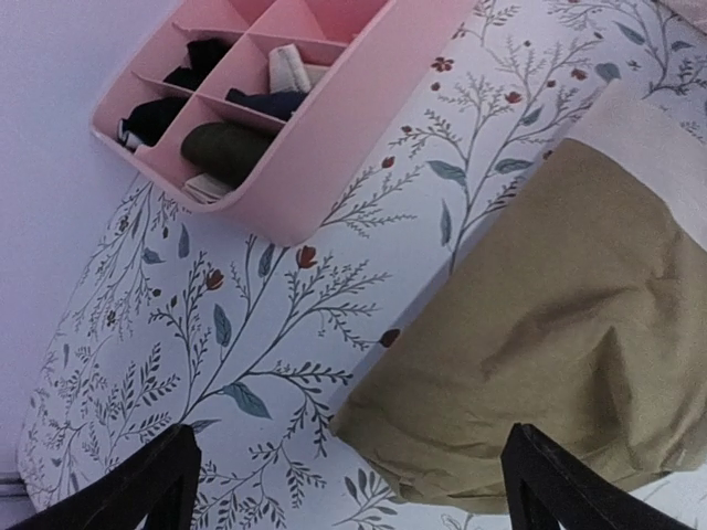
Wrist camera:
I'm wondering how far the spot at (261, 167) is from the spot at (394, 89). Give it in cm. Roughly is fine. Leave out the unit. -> 11
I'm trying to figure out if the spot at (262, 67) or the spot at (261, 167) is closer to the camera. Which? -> spot at (261, 167)
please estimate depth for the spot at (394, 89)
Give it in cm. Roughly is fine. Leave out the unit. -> 22
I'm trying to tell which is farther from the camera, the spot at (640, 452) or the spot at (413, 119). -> spot at (413, 119)
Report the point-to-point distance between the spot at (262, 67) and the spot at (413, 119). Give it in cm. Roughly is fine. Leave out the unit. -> 12
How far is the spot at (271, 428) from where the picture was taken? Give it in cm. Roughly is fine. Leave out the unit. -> 21
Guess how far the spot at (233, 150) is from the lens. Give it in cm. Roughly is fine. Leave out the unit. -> 21
